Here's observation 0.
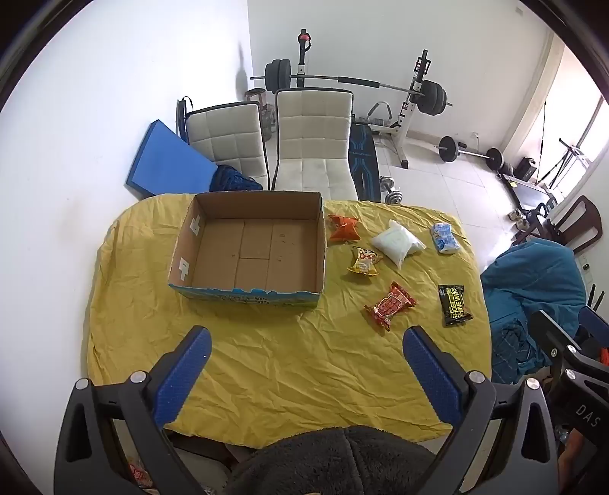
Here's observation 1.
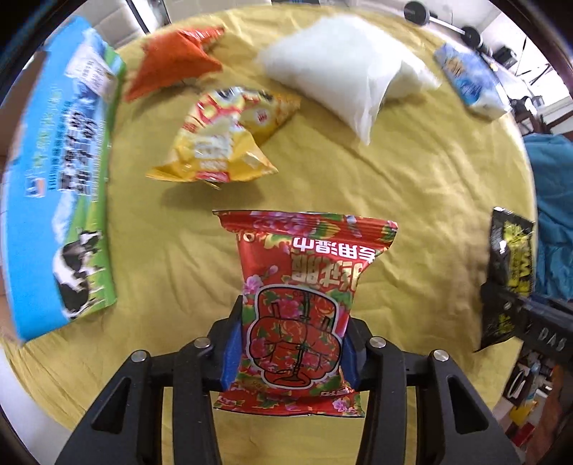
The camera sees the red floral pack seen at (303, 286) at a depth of 8.4 centimetres.
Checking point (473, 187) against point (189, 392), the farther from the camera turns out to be point (473, 187).
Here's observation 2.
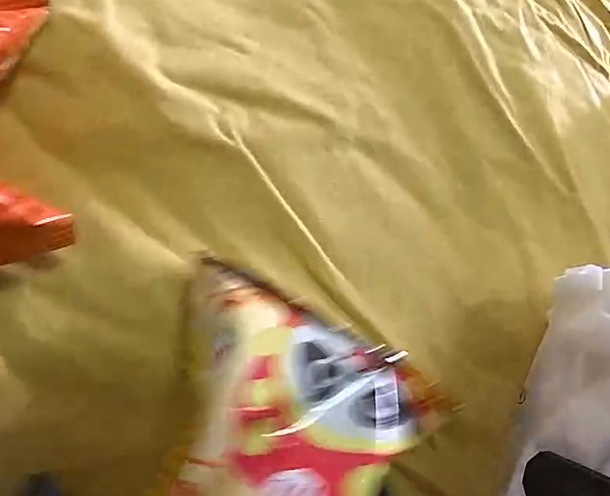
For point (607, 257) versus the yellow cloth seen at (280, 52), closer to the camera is the yellow cloth seen at (280, 52).
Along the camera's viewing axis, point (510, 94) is 19.3 centimetres out.
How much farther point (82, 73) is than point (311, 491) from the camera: 5.6 centimetres.
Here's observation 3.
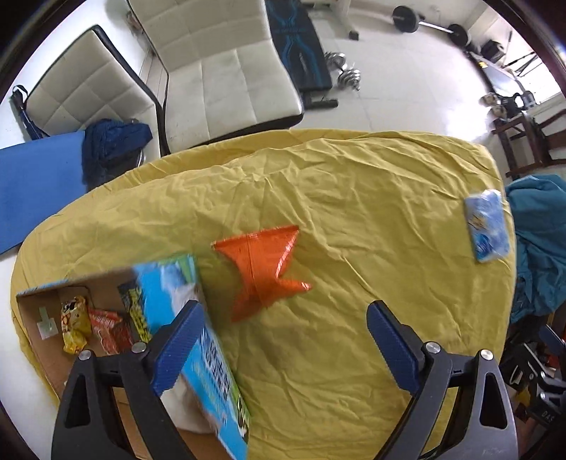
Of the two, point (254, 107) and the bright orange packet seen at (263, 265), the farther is point (254, 107).
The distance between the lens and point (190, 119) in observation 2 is 14.7 centimetres.
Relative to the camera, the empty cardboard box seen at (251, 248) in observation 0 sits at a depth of 57.7 centimetres.
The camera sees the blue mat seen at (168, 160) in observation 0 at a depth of 73.9 centimetres.
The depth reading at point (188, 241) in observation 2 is 13.6 centimetres.
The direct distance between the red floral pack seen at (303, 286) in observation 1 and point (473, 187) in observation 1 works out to 23.1 centimetres.
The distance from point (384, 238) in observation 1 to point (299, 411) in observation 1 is 8.7 centimetres.
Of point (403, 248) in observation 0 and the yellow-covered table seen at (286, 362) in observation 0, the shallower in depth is the yellow-covered table seen at (286, 362) in observation 0.
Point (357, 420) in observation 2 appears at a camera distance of 8.3 centimetres.
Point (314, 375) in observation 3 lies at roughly 22.6 centimetres from the camera.
